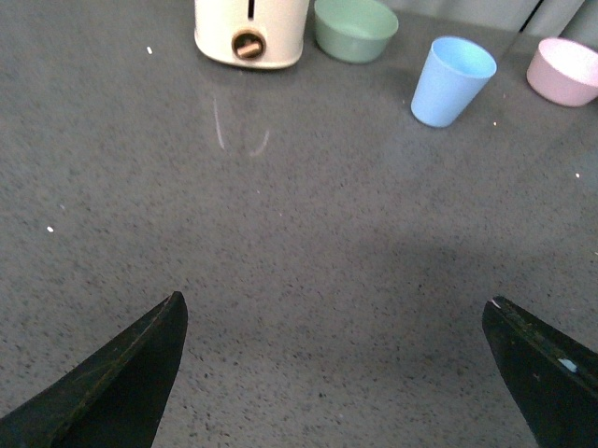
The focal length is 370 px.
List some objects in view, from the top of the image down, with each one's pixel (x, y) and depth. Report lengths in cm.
- cream toaster: [254, 34]; 41.4 cm
- pink bowl: [564, 72]; 58.3 cm
- blue cup: [465, 89]; 41.1 cm

